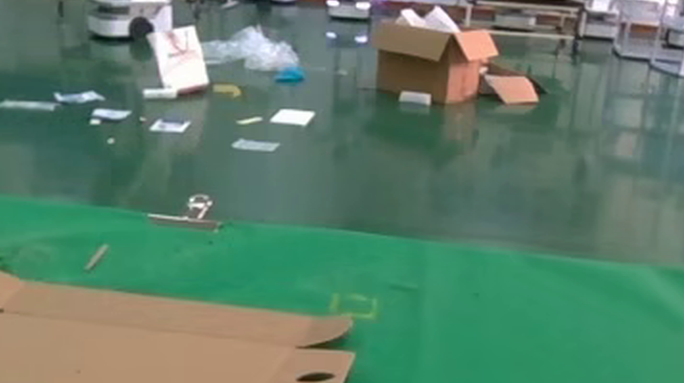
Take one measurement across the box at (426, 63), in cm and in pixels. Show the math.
True size ≈ 54.6 cm
Edge pixels: (378, 59), (479, 68)
Size in pixels = √((479 − 378)² + (68 − 59)²) = 101 px
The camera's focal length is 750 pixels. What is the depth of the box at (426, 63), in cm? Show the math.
Distance from the camera = focal length × true size / size in pixels = 750 × 54.6 / 101 = 405.4 cm
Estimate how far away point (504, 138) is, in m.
3.56
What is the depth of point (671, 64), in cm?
495.9
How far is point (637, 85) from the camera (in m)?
4.57
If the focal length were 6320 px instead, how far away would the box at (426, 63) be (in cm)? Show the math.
Distance from the camera = focal length × true size / size in pixels = 6320 × 54.6 / 101 = 3416.6 cm
